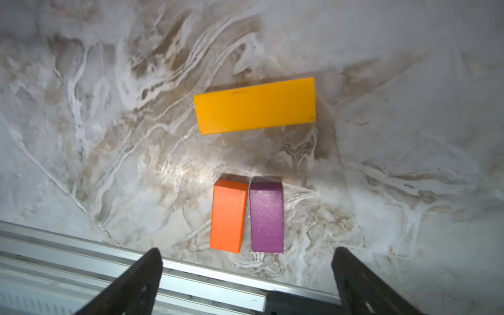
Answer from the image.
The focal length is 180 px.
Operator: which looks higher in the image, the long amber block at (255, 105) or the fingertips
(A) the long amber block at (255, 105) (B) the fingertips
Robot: (A)
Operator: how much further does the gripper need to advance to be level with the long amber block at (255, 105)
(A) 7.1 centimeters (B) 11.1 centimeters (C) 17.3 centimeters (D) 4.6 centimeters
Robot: (A)
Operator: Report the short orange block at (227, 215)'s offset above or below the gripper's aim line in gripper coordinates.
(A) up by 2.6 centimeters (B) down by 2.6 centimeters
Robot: (B)
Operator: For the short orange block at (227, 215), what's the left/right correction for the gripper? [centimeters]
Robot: left by 2.0 centimeters
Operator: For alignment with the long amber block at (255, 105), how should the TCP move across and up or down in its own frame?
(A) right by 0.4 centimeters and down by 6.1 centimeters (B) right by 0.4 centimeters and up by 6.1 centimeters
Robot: (B)
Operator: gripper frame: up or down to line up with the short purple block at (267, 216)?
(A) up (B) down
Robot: (B)
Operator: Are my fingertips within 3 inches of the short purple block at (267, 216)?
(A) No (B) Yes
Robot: (B)
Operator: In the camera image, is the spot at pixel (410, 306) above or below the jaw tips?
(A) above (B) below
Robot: (B)
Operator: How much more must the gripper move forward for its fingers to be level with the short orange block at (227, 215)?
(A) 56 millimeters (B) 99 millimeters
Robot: (A)
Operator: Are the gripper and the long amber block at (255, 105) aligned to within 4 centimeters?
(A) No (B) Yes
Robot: (A)
